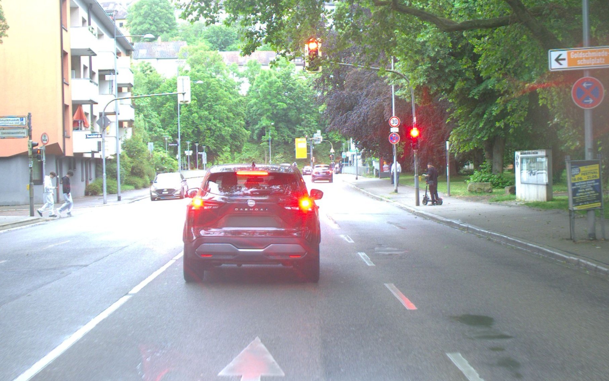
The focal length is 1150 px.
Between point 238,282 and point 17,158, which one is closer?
point 238,282

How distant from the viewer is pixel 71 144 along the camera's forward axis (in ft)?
188

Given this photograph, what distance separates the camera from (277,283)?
1586 cm

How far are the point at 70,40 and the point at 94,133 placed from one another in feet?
20.7

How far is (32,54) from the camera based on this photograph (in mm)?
56152

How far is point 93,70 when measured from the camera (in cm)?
6656

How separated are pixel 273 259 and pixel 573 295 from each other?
3.76 meters

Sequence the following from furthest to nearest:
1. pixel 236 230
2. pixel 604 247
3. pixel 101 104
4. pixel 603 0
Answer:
pixel 101 104 > pixel 603 0 > pixel 604 247 > pixel 236 230

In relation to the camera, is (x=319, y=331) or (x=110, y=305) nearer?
(x=319, y=331)

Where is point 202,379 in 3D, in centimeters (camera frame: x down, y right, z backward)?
(138, -75, -847)

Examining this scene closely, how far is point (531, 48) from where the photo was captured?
1428 inches

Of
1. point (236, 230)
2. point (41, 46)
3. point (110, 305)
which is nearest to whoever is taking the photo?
point (110, 305)

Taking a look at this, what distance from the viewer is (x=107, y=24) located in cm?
7478

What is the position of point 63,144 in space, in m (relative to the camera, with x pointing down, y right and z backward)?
(-2.26, -11.86, -56.64)

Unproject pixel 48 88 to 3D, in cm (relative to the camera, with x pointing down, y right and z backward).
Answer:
(-494, -1248, -5619)

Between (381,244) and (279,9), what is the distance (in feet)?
42.0

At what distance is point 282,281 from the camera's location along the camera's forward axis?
15.7 m

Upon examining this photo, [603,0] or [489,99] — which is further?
[489,99]

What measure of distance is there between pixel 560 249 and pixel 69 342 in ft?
40.9

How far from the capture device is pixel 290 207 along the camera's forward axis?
47.9ft

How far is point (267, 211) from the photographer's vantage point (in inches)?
568

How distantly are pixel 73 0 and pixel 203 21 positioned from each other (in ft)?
98.8

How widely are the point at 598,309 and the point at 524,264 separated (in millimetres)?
6223
